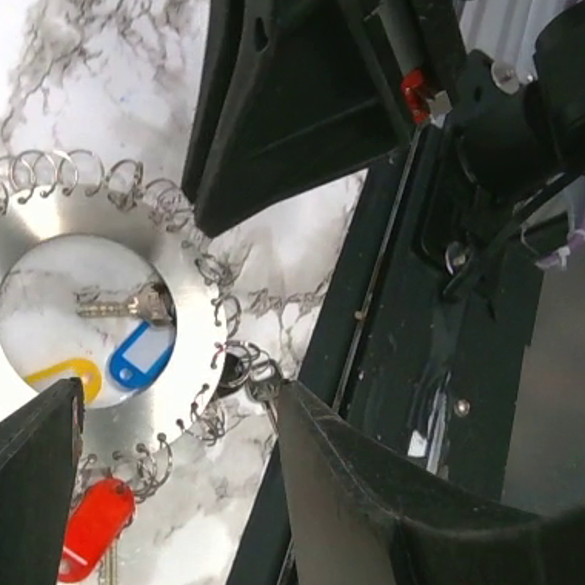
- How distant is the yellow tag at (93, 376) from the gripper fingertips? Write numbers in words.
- One hundred forty-six millimetres.
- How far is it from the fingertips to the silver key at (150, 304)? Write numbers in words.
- One hundred sixty-three millimetres.
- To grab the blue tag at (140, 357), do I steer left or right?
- Left.
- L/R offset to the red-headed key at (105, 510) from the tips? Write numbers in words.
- Thirty-seven millimetres to the left.
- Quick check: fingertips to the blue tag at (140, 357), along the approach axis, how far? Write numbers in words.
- Ninety-five millimetres.
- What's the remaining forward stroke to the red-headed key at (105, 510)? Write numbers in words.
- Twenty-four millimetres.
